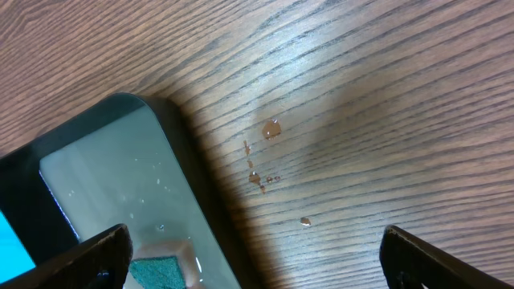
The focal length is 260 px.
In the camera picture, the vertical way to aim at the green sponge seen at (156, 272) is down.
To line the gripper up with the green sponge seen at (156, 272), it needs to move 8.4 cm to the left.
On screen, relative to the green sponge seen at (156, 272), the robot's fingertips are higher.
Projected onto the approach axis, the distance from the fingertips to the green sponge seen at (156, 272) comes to 8.2 cm.
